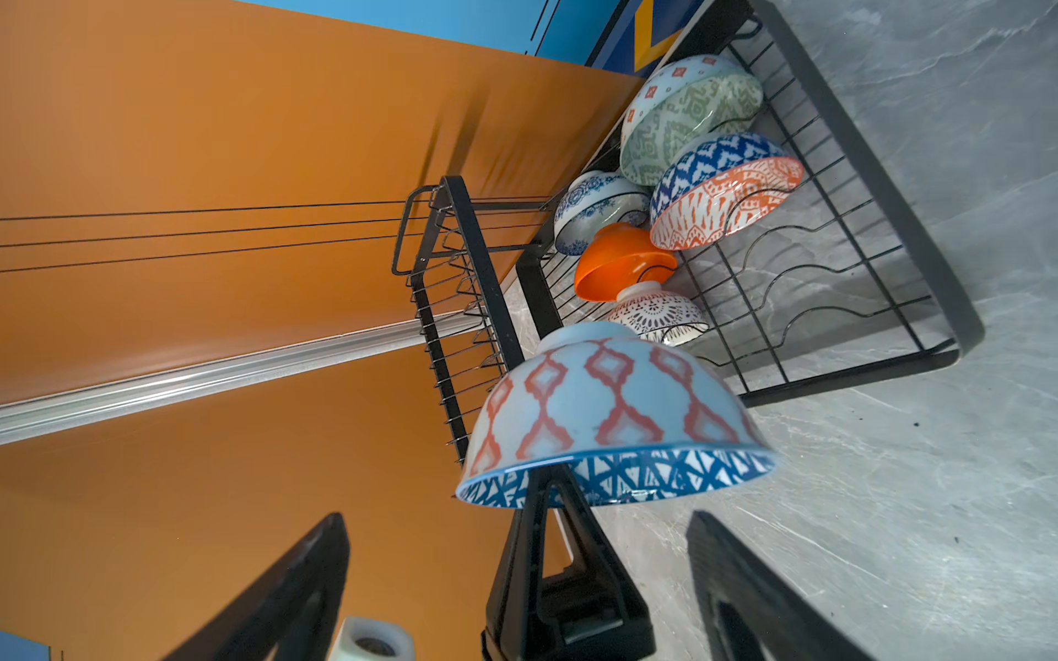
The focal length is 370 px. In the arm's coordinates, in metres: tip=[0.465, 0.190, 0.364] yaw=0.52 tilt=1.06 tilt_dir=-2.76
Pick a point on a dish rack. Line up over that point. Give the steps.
Dish rack: pixel (832, 299)
Going straight down, the gripper lands at: (944, 306)
Gap right in the image ≈ -0.062 m
Gap up in the image ≈ -0.010 m
Image right, in the arm's axes = (cos(yaw), sin(yaw)) = (cos(0.52), sin(0.52)) = (0.868, 0.497)
Image up, in the arm's axes = (-sin(yaw), cos(yaw)) = (-0.497, 0.868)
Move = gap right × image right + gap up × image up = -0.062 × (0.868, 0.497) + (-0.010) × (-0.497, 0.868) = (-0.049, -0.039) m
New position = tip + move = (0.465, 0.190) + (-0.049, -0.039) = (0.416, 0.151) m
Length of the move = √((-0.049)² + (-0.039)²) = 0.063 m
Lined up before moving (within 0.02 m)? 0.063 ≥ 0.02, so no
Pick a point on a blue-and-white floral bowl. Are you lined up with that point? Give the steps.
Blue-and-white floral bowl: pixel (604, 200)
Going straight down, the gripper lands at: (944, 306)
Gap right in the image ≈ -0.233 m
Gap up in the image ≈ 0.058 m
Image right, in the arm's axes = (cos(yaw), sin(yaw)) = (cos(0.52), sin(0.52)) = (0.868, 0.497)
Image up, in the arm's axes = (-sin(yaw), cos(yaw)) = (-0.497, 0.868)
Move = gap right × image right + gap up × image up = -0.233 × (0.868, 0.497) + 0.058 × (-0.497, 0.868) = (-0.231, -0.065) m
New position = tip + move = (0.465, 0.190) + (-0.231, -0.065) = (0.234, 0.125) m
Length of the move = √((-0.231)² + (-0.065)²) = 0.240 m
Lined up (within 0.02 m)? 0.240 ≥ 0.02, so no
